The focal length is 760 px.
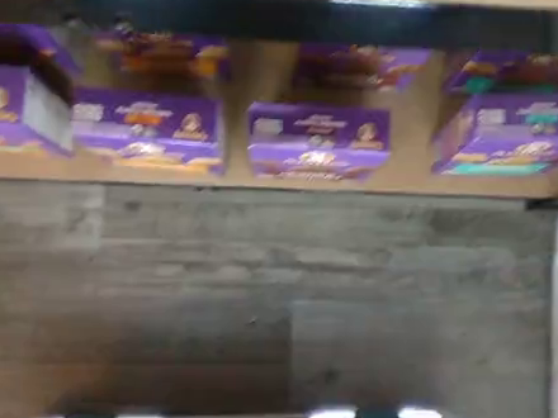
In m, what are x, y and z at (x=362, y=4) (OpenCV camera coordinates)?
(0.034, -0.084, 0.313)

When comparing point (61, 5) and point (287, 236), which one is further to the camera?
point (287, 236)

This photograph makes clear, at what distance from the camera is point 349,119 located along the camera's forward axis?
751mm

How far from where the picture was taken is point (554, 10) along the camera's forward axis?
1.013 feet

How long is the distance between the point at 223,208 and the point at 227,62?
0.712ft

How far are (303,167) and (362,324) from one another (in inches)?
10.50

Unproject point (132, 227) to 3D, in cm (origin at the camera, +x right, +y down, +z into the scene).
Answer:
(-19.0, 2.4, 101.3)

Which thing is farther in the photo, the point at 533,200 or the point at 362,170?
the point at 533,200

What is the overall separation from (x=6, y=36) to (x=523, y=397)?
762mm

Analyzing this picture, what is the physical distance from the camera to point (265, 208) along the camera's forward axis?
1019 mm

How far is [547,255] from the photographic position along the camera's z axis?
1.021 m

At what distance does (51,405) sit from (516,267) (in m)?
0.629

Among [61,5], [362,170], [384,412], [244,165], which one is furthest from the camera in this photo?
[244,165]

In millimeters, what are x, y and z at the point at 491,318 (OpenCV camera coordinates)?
(284, 147, 1011)

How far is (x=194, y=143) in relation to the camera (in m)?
0.752

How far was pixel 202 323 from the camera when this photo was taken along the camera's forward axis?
100.2cm

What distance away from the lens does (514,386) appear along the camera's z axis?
1.002 m

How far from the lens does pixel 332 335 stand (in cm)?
100.4

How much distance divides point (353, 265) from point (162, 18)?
27.93 inches

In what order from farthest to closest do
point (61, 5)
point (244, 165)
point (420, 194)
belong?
1. point (420, 194)
2. point (244, 165)
3. point (61, 5)

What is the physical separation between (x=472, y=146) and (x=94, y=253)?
50.7 centimetres

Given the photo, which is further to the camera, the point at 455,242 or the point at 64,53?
the point at 455,242

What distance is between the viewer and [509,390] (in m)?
1.002
